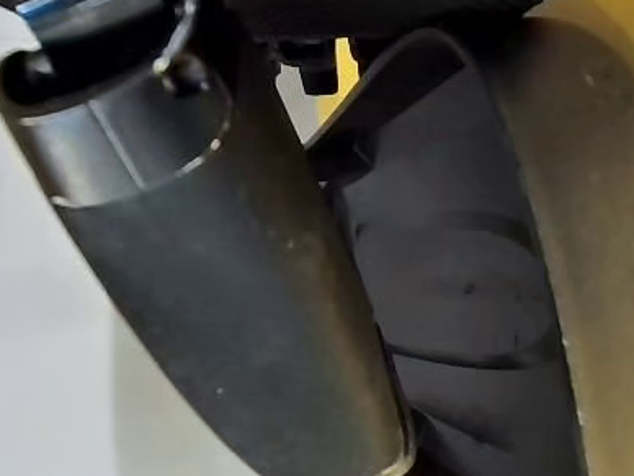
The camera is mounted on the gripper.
Which is closer: the point at (587,246), the point at (546,455)?
Answer:
the point at (587,246)
Which is closer: the point at (241,422), the point at (455,226)?
Answer:
the point at (241,422)
Which is closer: the point at (77,102), the point at (523,4)?
Answer:
the point at (77,102)
What distance is the point at (397,108) from the camera at (centimeters)?
Answer:
19.3 cm
Distance of the point at (523,4) relative to the point at (397,108) (centimeters)?
Answer:
12.3 cm
Determine the distance from the point at (241,422) to the point at (77,102). (Unit: centimeters)
Answer:
4.5 cm
